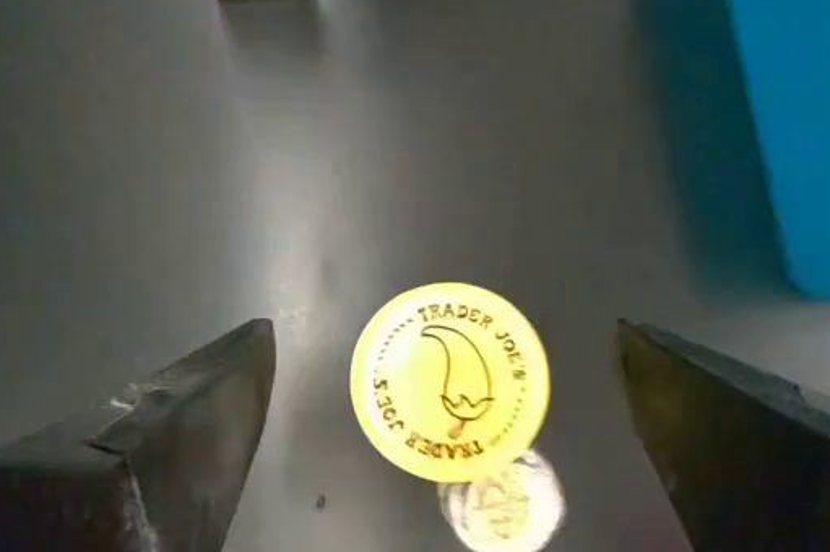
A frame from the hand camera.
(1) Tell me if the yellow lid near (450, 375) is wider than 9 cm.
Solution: no
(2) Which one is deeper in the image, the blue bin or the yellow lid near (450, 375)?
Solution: the blue bin
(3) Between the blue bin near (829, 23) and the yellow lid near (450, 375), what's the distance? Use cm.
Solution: 20.4 cm
